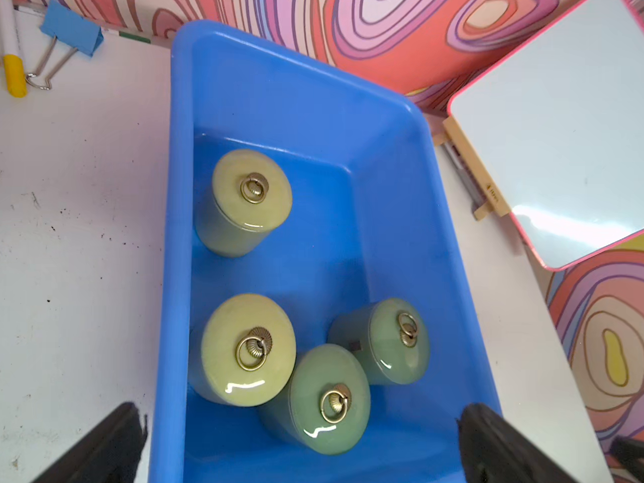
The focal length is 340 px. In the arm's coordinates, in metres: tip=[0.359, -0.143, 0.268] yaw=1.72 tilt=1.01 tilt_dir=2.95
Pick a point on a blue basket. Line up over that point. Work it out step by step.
Blue basket: pixel (363, 244)
Going straight down, the gripper lands at: (165, 414)
Offset right in the picture ~ 0.230 m
Offset up in the picture ~ 0.198 m
Picture right, in the arm's axes = (cos(yaw), sin(yaw)) = (cos(1.72), sin(1.72)) = (-0.149, 0.989)
Picture up, in the arm's axes = (-sin(yaw), cos(yaw)) = (-0.989, -0.149)
Move = offset right * picture right + offset up * picture up = 0.230 * (-0.149, 0.989) + 0.198 * (-0.989, -0.149) = (-0.230, 0.198) m
Goal = tip + move = (0.359, -0.143) + (-0.230, 0.198) = (0.129, 0.055) m
Distance to move = sqrt((-0.230)**2 + 0.198**2) = 0.303 m
Lined up to begin with (within 0.02 m)? 0.303 >= 0.02, so no
